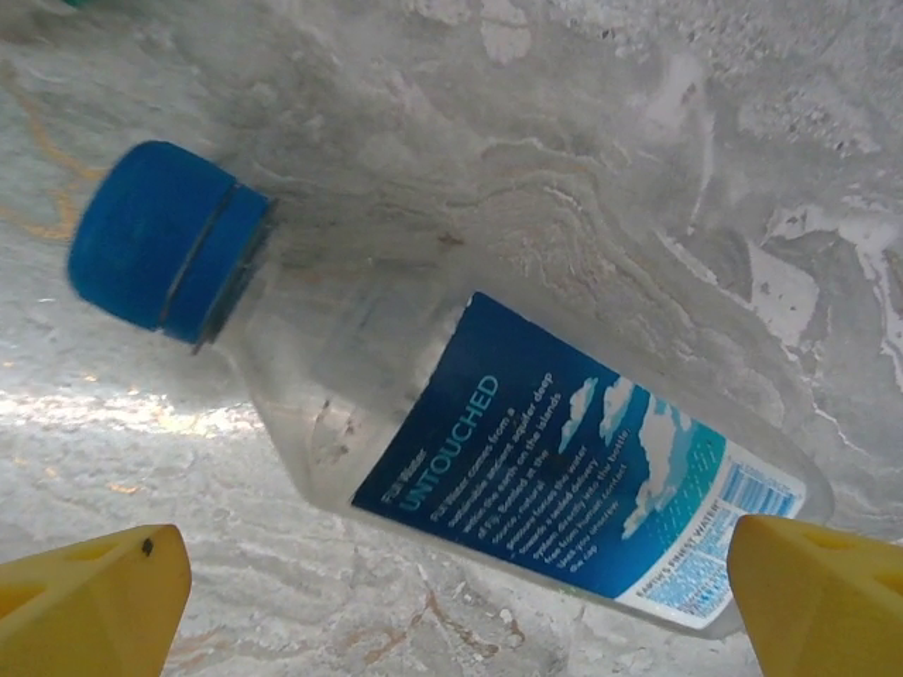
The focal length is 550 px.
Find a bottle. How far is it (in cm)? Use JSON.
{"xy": [440, 405], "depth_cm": 8.2}
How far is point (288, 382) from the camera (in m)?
0.088
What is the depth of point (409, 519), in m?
0.090
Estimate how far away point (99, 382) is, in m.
0.125
